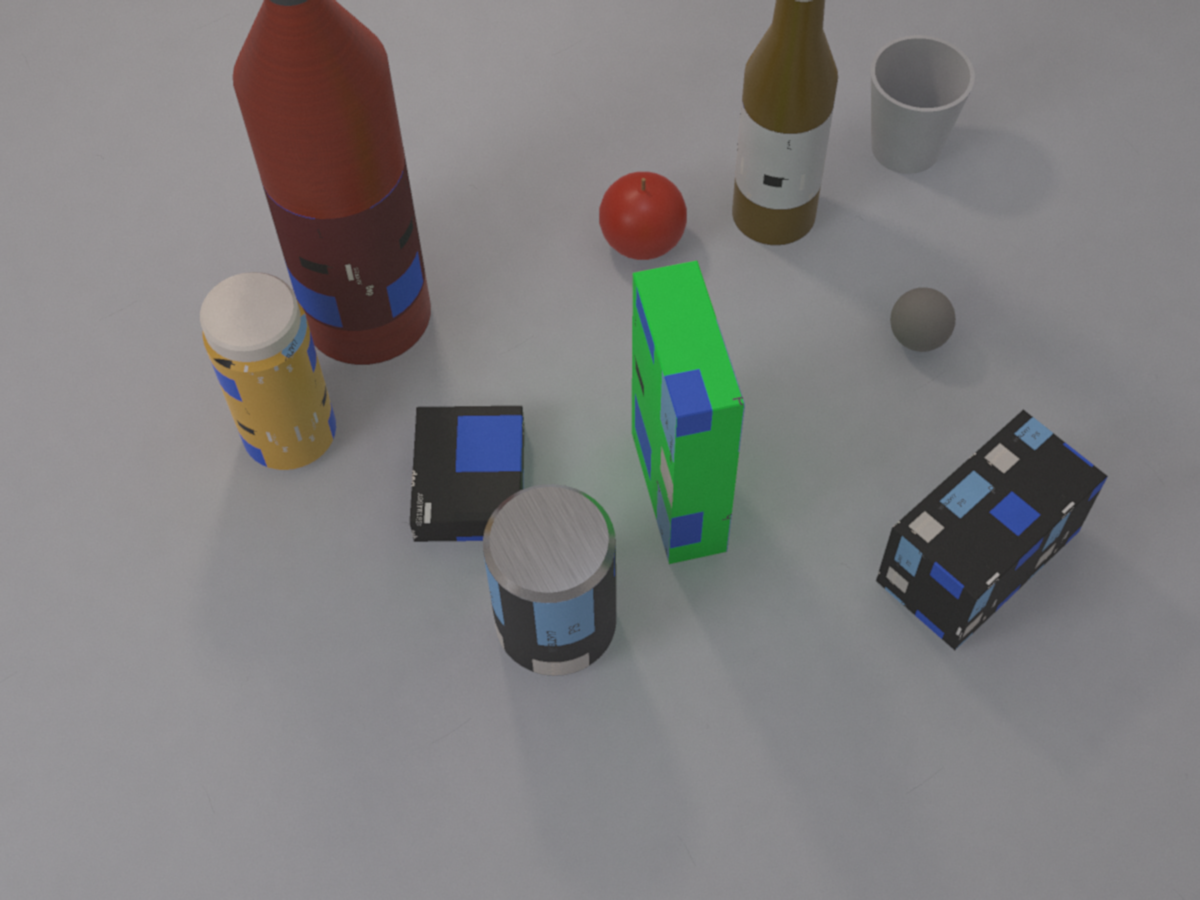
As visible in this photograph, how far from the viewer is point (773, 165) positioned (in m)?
1.06

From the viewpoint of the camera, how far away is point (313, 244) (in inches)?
38.27

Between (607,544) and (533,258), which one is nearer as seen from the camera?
(607,544)

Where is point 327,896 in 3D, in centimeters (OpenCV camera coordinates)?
(-15.3, 25.0, 89.9)

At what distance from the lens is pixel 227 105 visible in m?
1.20

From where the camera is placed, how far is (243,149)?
1.18 m

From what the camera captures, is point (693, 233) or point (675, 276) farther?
point (693, 233)

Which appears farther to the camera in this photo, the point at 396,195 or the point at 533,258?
the point at 533,258

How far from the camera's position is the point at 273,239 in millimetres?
1138

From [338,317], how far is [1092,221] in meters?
0.53

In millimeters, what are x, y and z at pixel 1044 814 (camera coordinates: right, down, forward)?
(254, 208, 917)

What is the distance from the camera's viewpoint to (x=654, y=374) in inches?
35.42

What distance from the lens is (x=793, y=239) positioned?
112.7 centimetres

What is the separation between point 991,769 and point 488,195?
530 mm

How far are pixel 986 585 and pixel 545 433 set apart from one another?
11.98 inches

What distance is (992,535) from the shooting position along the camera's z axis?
0.93 metres

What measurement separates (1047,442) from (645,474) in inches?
9.76
